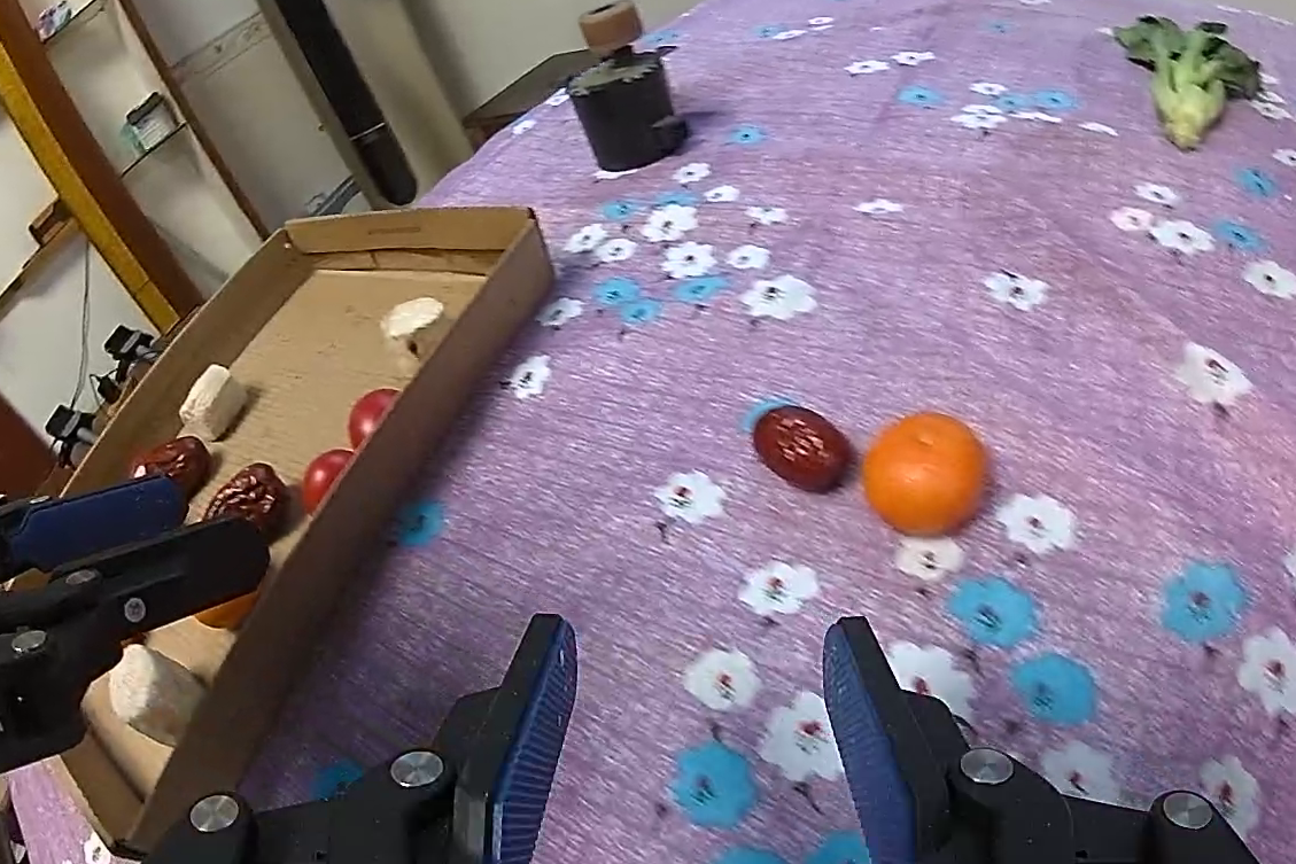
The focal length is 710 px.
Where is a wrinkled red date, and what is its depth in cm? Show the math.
Location: (800, 449)
Endpoints: (756, 417), (845, 476)
Size in the image = √((845 − 756)² + (476 − 417)²) = 107 px
Actual size ≈ 3.2 cm
Depth = focal length × actual size ÷ size in the image = 710 × 3.2 ÷ 107 = 21.2 cm
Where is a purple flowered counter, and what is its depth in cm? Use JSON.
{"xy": [1192, 349], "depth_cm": 18.3}
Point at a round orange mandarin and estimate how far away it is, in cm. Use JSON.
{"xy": [924, 471], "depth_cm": 17.3}
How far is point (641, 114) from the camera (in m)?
0.355
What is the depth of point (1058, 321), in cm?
21.9
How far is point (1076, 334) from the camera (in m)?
0.213
